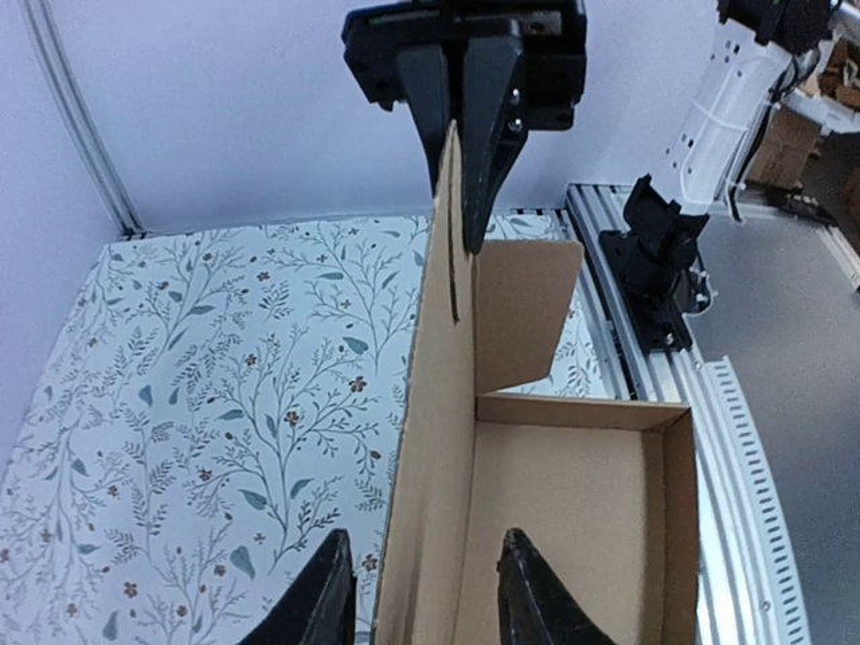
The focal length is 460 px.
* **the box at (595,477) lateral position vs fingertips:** right 14.5 cm
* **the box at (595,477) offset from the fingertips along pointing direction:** 20.7 cm
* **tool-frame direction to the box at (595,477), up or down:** down
